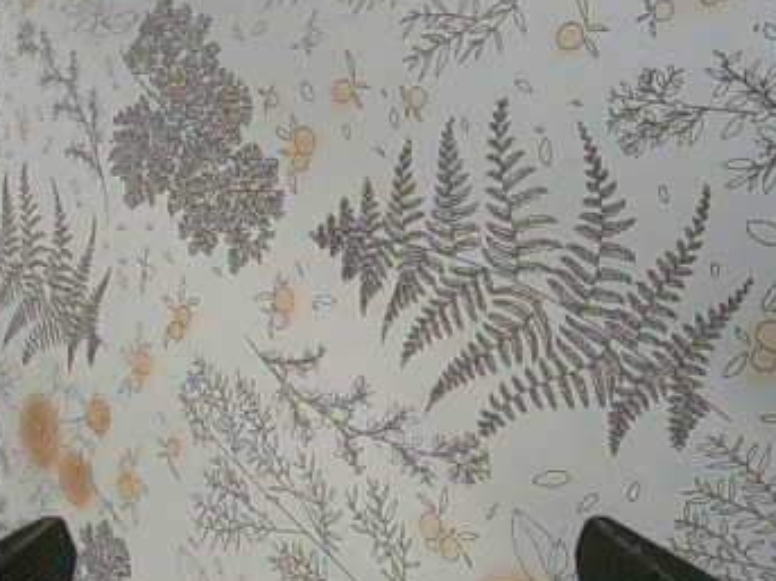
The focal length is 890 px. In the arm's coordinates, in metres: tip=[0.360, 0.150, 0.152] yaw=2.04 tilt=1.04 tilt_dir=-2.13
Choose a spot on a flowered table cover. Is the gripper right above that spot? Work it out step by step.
Flowered table cover: pixel (317, 231)
Spot straight below the gripper: (647, 472)
Gap right in the image ≈ -0.124 m
Gap up in the image ≈ 0.082 m
Image right, in the arm's axes = (cos(yaw), sin(yaw)) = (cos(2.04), sin(2.04)) = (-0.452, 0.892)
Image up, in the arm's axes = (-sin(yaw), cos(yaw)) = (-0.892, -0.452)
Move = gap right · image right + gap up · image up = -0.124 · (-0.452, 0.892) + 0.082 · (-0.892, -0.452) = (-0.017, -0.148) m
New position = tip + move = (0.360, 0.150) + (-0.017, -0.148) = (0.343, 0.002) m
Length of the move = √((-0.017)² + (-0.148)²) = 0.149 m
Lined up (within 0.02 m)? 0.149 ≥ 0.02, so no
